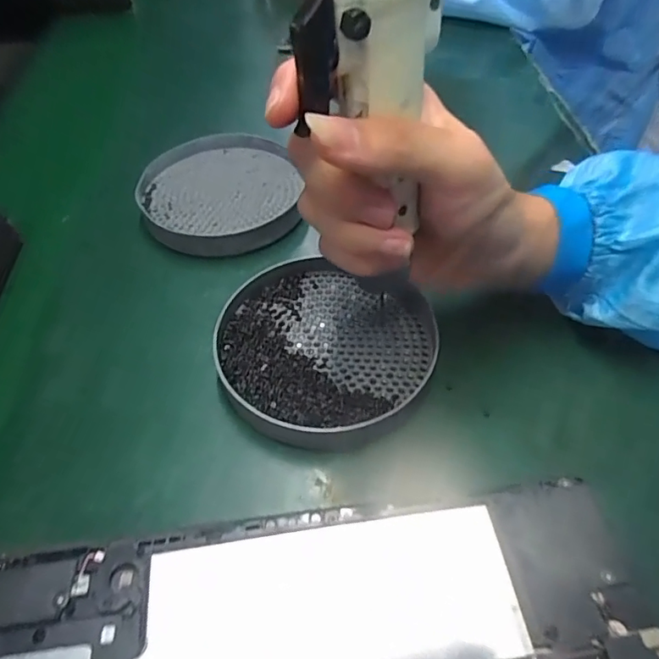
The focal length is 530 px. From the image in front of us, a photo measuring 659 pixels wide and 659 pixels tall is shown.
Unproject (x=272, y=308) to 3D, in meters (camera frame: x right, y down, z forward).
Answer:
(-0.033, -0.012, 0.305)

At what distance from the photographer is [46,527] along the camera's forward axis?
0.758 ft

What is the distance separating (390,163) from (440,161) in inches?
0.78

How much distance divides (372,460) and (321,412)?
33 mm

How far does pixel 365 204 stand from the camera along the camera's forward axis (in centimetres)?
21.3

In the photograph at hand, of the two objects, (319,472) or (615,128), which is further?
(615,128)

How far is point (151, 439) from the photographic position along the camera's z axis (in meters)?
0.263

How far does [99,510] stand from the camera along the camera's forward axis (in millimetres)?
236

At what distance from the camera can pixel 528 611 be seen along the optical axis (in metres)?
0.189

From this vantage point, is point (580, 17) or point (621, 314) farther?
point (580, 17)

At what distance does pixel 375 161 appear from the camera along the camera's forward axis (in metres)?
0.188

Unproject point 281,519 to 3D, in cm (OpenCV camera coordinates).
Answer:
(-1.9, 7.7, 21.4)

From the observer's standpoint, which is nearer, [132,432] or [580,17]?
[132,432]

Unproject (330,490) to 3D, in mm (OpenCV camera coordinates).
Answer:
(1, 74, 244)

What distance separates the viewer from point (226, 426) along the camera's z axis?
0.266m

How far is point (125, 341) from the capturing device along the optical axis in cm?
30.0

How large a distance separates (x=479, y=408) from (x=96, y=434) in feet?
0.632

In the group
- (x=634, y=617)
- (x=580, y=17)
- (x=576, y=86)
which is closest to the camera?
(x=634, y=617)

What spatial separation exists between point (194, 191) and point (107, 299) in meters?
0.104

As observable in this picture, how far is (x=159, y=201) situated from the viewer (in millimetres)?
373

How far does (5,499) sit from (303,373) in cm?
15.0

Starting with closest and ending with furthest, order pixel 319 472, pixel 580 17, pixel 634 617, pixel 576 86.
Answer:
pixel 634 617
pixel 319 472
pixel 580 17
pixel 576 86

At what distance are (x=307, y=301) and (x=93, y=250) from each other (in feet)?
0.515
